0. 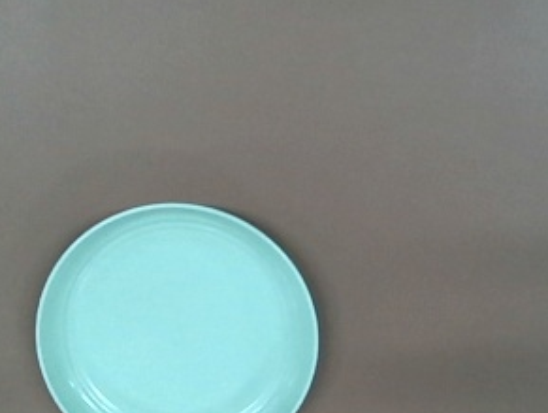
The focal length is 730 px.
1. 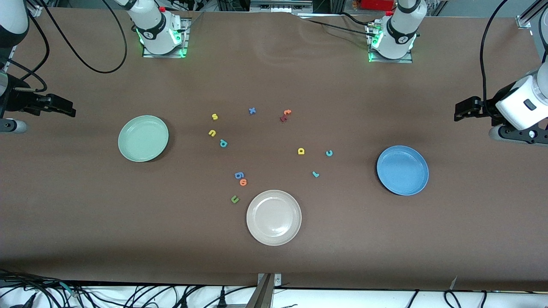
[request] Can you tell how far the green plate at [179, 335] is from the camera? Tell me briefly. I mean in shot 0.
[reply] About 524 millimeters from the camera.
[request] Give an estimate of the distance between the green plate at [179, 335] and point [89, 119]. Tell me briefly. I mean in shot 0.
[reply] Approximately 163 millimeters.
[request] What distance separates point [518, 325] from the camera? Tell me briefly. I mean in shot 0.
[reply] 530 millimeters from the camera.
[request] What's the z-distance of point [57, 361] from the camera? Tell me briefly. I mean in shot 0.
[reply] Close to 512 millimeters.
